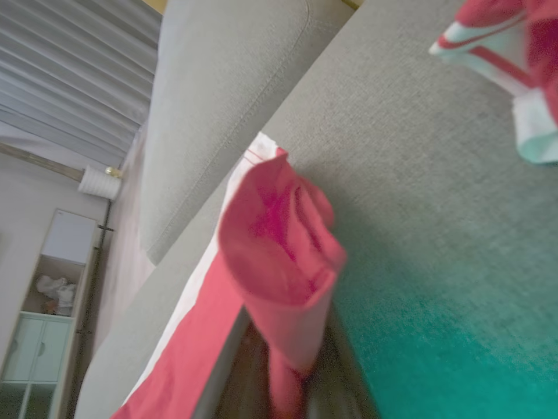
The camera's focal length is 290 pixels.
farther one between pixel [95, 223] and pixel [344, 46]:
pixel [95, 223]
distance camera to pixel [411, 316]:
10cm
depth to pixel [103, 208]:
327cm
